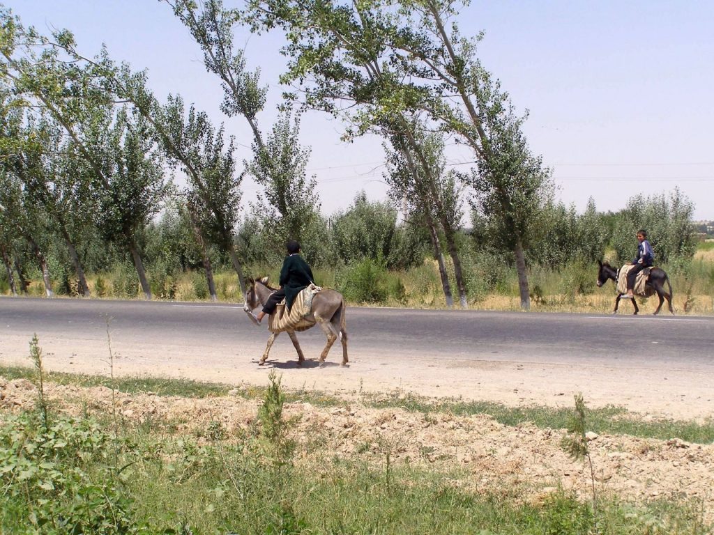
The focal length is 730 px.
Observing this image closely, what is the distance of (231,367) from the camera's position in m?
13.6

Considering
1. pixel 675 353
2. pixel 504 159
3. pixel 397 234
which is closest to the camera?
pixel 675 353

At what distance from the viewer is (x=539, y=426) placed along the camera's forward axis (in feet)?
26.4

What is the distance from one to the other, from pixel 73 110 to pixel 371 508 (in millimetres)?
28618

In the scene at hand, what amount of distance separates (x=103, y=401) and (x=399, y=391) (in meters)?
4.05

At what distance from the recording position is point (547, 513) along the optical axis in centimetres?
532

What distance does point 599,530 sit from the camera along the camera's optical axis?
495cm

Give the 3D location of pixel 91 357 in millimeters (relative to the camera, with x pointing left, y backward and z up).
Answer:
(5563, -15367, -1879)

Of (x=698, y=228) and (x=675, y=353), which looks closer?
(x=675, y=353)

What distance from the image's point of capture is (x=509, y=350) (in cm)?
1409

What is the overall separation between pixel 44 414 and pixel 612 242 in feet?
134

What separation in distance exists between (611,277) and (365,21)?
11768mm

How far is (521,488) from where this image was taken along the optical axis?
5973 millimetres

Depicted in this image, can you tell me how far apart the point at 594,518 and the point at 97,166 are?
32370mm

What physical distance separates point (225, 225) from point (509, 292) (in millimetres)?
12320

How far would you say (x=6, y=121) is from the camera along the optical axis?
115 ft

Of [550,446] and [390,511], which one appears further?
[550,446]

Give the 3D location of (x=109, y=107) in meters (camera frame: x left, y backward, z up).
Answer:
(10.80, -32.03, 6.99)

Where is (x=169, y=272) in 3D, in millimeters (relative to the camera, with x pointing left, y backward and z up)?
(11058, -43125, -308)

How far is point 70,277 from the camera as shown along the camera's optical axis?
4159cm

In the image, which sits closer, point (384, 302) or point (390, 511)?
point (390, 511)

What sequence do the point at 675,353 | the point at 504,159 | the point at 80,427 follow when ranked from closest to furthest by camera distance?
the point at 80,427 < the point at 675,353 < the point at 504,159

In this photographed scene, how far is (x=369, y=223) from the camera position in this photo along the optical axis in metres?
41.5
